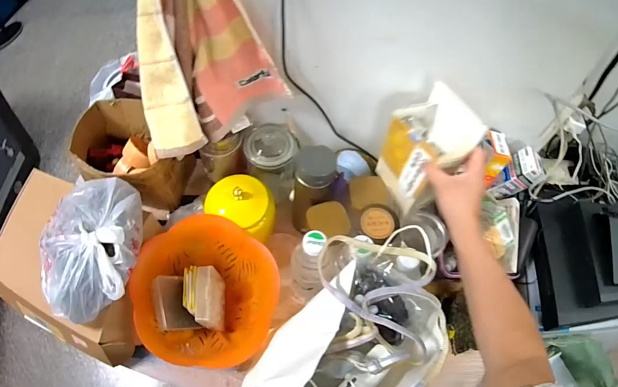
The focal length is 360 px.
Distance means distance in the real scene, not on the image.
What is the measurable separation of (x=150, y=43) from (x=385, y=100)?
387 millimetres

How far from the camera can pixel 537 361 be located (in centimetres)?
32.7

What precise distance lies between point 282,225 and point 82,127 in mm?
470

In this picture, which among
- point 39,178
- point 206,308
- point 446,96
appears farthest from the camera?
point 39,178

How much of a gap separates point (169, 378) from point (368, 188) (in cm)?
50.2

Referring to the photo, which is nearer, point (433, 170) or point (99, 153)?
point (433, 170)

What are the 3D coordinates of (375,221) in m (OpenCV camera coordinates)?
(0.104, 0.045, 0.562)

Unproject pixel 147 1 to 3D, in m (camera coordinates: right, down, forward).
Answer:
(-0.217, -0.243, 0.387)

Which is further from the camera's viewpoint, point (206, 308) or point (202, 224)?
point (202, 224)

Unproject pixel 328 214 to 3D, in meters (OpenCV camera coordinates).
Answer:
(0.031, 0.034, 0.589)

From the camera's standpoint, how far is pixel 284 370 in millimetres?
392

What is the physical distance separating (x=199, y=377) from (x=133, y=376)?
867mm

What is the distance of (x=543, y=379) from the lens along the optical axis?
1.024 ft

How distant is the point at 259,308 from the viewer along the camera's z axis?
57.5 cm

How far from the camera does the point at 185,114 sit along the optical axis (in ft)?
1.703

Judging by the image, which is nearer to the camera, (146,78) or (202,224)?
(146,78)

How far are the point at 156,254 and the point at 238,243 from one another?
14.4cm

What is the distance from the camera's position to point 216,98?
0.542 meters

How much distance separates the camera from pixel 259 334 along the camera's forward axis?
53.4 cm

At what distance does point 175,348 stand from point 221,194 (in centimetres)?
27.5

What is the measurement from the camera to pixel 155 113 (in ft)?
1.710

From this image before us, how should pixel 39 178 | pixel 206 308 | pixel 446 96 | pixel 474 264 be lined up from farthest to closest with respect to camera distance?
pixel 39 178, pixel 206 308, pixel 446 96, pixel 474 264

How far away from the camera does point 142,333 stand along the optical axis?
1.576 ft
